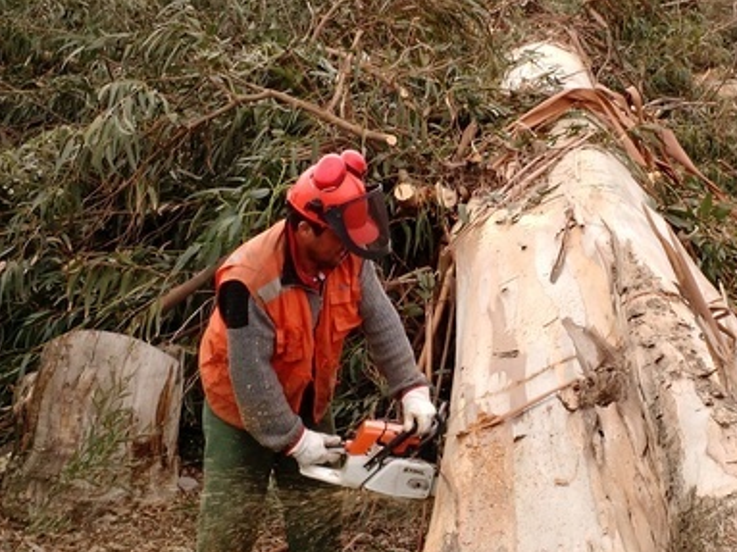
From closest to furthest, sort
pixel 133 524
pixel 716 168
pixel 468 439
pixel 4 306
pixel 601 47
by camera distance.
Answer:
1. pixel 468 439
2. pixel 133 524
3. pixel 4 306
4. pixel 716 168
5. pixel 601 47

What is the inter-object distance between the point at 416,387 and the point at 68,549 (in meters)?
1.51

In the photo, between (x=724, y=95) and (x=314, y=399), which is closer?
(x=314, y=399)

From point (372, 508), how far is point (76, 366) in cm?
122

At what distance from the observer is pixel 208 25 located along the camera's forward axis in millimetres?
5867

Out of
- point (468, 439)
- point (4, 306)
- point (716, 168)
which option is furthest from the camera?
point (716, 168)

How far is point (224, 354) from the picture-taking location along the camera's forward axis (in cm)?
325

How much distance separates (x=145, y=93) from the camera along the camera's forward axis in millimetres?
5120

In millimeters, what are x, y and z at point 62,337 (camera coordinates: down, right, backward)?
(225, -1121, -4354)

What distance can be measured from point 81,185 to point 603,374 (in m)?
2.86

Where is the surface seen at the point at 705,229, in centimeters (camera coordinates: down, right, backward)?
(-18, 134, -477)

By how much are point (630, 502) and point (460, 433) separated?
0.56 metres

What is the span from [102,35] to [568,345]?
3850 mm

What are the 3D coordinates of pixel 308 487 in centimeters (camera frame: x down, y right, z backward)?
(61, -17, -341)

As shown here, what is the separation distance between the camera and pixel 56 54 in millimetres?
7067

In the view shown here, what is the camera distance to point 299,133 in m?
5.09

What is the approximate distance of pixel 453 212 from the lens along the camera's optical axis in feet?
15.6

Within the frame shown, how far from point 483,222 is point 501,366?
3.64ft

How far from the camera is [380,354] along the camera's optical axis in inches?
132

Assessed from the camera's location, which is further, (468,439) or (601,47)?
(601,47)

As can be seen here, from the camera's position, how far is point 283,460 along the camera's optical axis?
3406mm

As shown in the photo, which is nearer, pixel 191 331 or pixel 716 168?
pixel 191 331

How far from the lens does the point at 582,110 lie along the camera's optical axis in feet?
17.4
